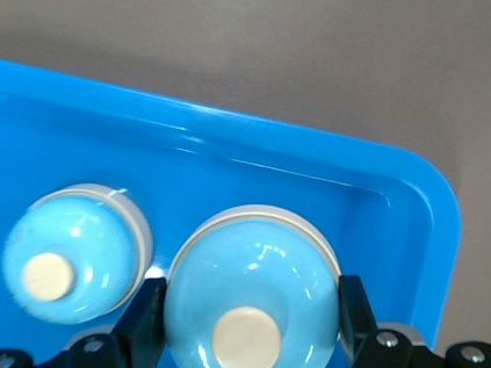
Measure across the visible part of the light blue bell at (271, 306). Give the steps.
Real span ≈ 5.3 cm
Endpoints: (165, 305), (338, 308)
Apparent span = sqrt((338 - 165)^2 + (308 - 305)^2) = 173 px
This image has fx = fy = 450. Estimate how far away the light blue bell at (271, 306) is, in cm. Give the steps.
Distance = focal length * real span / apparent span = 450 * 5.3 / 173 = 13.8 cm
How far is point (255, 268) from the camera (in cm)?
13.1
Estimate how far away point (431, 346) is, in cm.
20.6
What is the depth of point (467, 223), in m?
0.236
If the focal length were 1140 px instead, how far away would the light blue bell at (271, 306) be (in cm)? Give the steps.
Distance = focal length * real span / apparent span = 1140 * 5.3 / 173 = 34.9 cm
